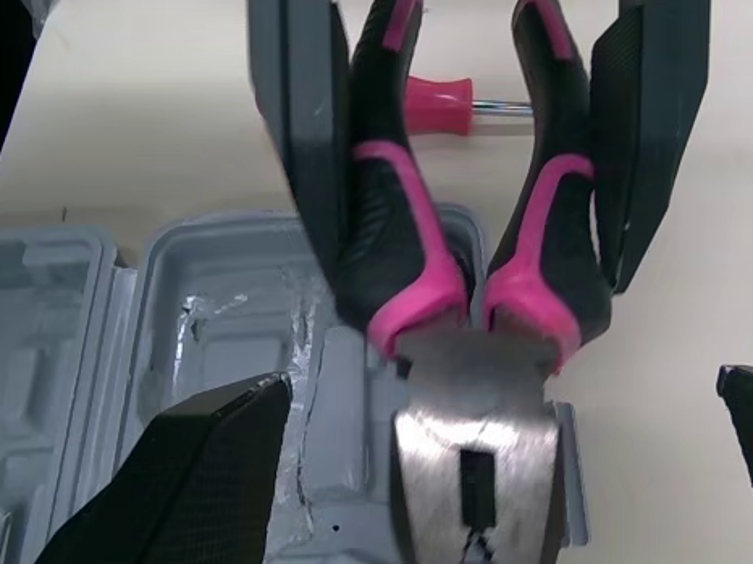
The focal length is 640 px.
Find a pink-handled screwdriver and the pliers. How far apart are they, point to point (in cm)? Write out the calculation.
Pink-handled screwdriver: at (438, 105), depth ≈ 25.9 cm
Pliers: at (475, 472), depth ≈ 8.9 cm
Offset across the image ≈ 11.1 cm
Depth offset = 25.9 - 8.9 = 17.0 cm
Total distance = √(offset across the image² + depth offset²) = √(11.1² + 17.0²) = 20.3 cm
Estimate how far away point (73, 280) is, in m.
0.229
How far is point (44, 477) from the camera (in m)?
0.199
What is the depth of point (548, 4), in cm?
15.5
